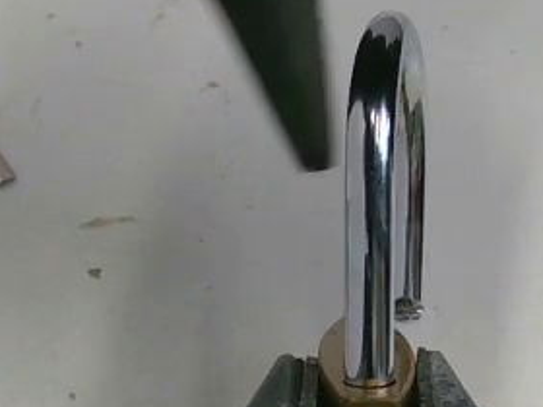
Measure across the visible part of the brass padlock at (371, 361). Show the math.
Physical size ≈ 1.5 cm
Opposite edges: (318, 359), (413, 364)
Size in pixels = √((413 − 318)² + (364 − 359)²) = 95 px
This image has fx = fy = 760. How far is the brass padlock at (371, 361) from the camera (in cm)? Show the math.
Depth = focal length × physical size / size in pixels = 760 × 1.5 / 95 = 12.0 cm
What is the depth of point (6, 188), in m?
0.220
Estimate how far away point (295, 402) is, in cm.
11.4
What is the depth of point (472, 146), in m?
0.234
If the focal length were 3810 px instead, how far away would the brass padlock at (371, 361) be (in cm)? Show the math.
Depth = focal length × physical size / size in pixels = 3810 × 1.5 / 95 = 60.2 cm
